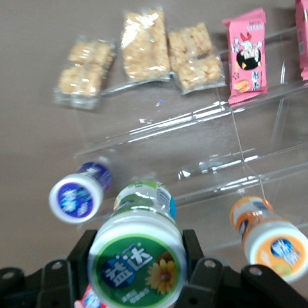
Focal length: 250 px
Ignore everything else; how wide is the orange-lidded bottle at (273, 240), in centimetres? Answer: about 5.2 centimetres
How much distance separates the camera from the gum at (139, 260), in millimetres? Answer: about 128 millimetres
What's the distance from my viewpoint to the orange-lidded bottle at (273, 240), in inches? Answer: about 8.5 inches
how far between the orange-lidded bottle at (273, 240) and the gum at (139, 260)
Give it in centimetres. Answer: about 14.3 centimetres
